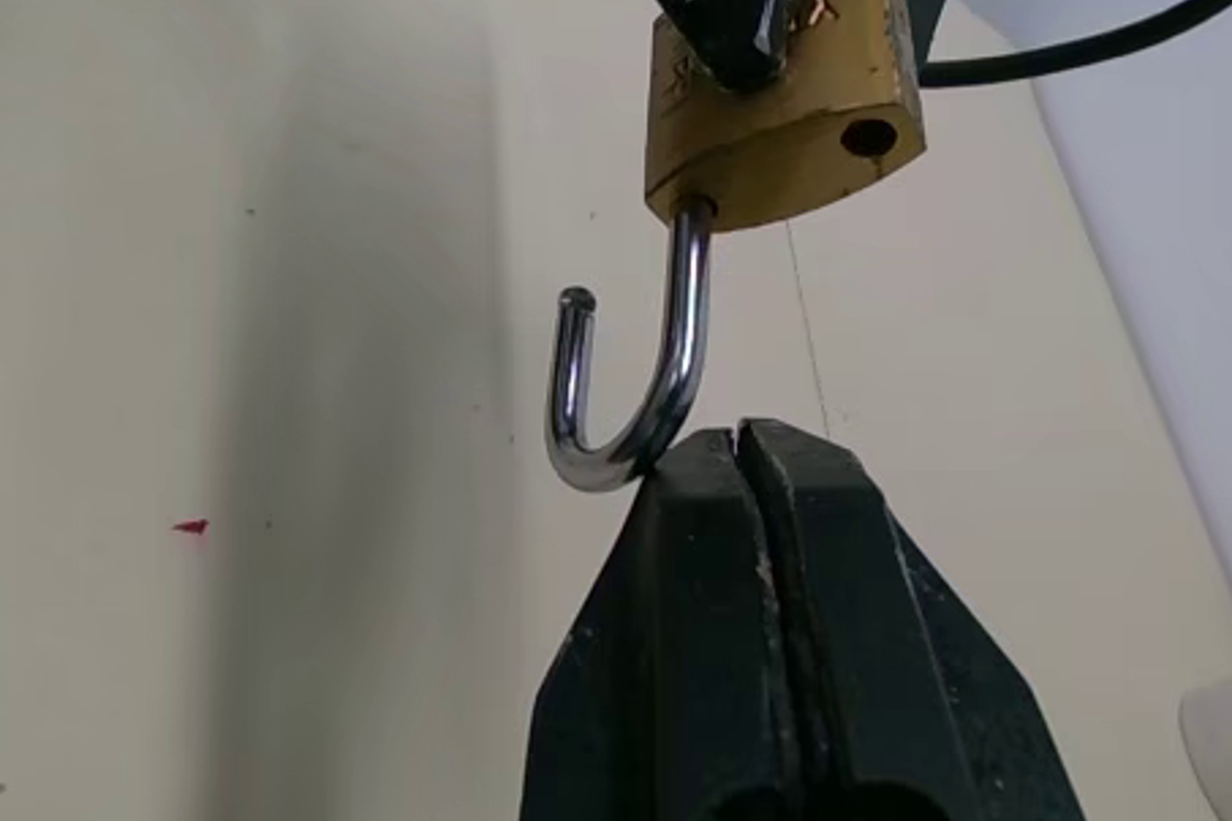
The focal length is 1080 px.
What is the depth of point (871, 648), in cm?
6.4
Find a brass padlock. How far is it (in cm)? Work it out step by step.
Position in the image: (787, 150)
Endpoints: (648, 156), (909, 26)
Size in the image = √((909 − 648)² + (156 − 26)²) = 292 px
Physical size ≈ 3.0 cm
Distance = focal length × physical size ÷ size in the image = 1080 × 3.0 ÷ 292 = 11.1 cm
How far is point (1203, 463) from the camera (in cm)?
64.6
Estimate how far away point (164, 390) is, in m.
0.22
